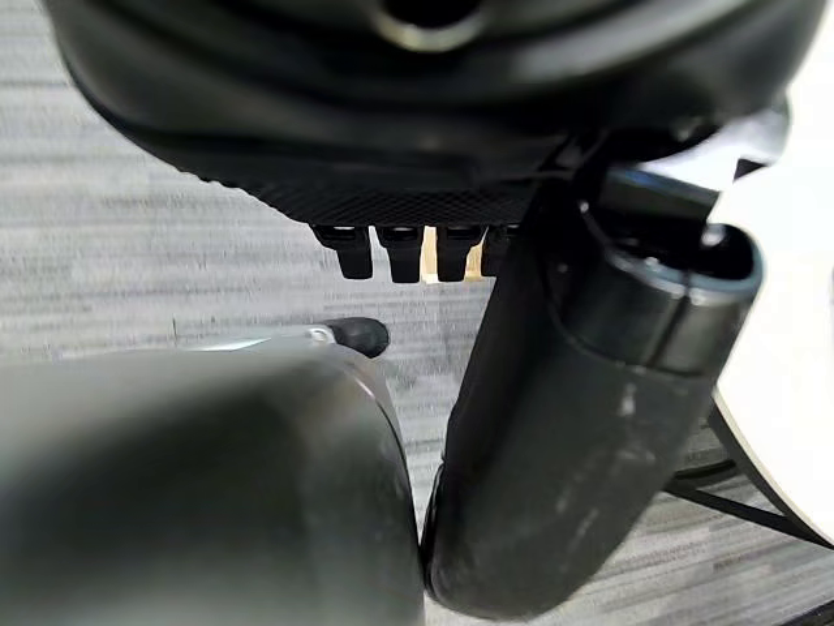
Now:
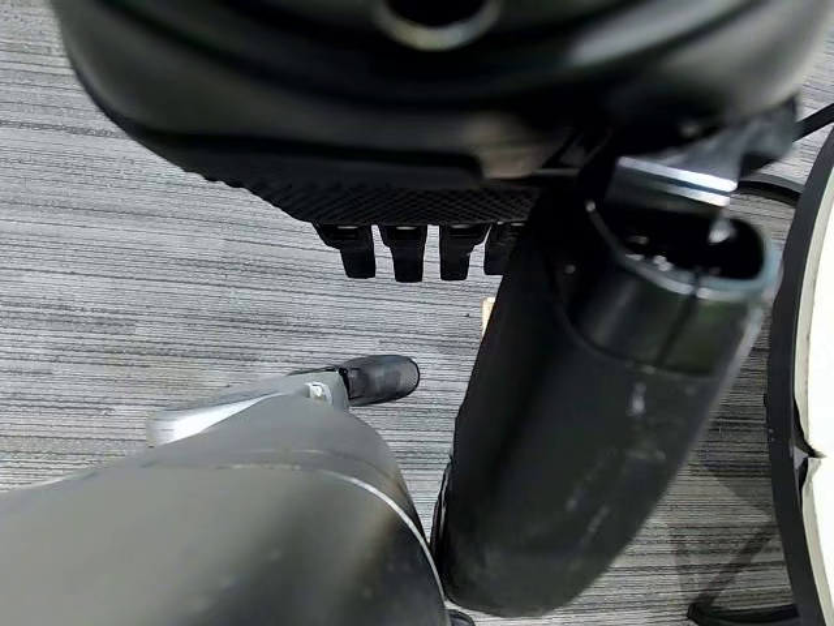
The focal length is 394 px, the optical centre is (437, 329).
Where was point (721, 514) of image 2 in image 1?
hidden
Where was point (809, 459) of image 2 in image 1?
hidden
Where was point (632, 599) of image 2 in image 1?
hidden
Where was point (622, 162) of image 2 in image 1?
moved
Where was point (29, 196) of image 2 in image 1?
out of view
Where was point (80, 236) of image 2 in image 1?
[0, 189]
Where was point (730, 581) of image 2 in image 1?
hidden
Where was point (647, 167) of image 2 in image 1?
moved
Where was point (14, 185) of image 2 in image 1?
out of view
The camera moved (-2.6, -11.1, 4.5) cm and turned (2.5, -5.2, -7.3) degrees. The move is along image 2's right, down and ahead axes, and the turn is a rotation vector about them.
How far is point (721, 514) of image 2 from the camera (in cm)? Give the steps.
Match in image 1: hidden, so can't triangulate
Estimated depth: about 63.4 cm
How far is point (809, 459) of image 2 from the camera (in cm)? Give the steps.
Match in image 1: hidden, so can't triangulate
Estimated depth: about 28.4 cm
